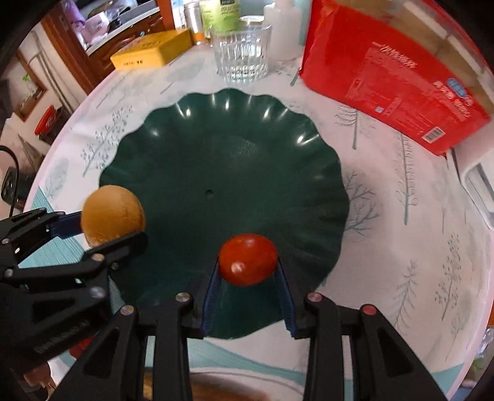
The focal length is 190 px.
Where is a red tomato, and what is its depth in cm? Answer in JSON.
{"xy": [248, 259], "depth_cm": 10.0}
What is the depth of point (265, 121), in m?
0.178
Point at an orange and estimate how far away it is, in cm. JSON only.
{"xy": [113, 214], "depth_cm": 10.4}
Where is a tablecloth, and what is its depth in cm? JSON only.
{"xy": [401, 216], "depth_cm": 16.2}
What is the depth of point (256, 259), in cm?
10.0
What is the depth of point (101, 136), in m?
0.208
